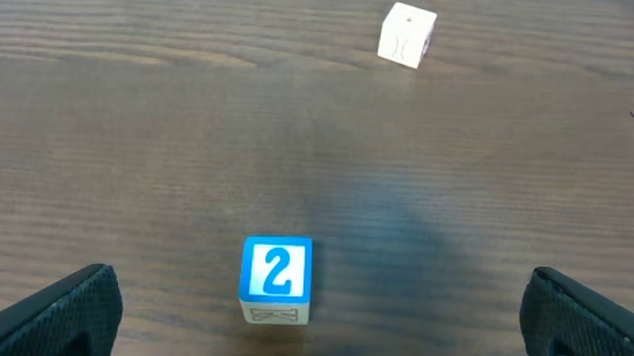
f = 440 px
viewer distance to the block seen at (277,255) (m)	0.190
width across the block seen at (277,255) (m)	0.029
